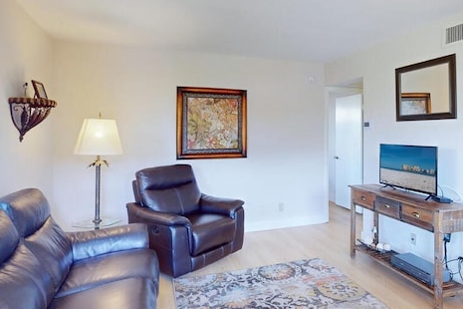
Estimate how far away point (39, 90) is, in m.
2.80
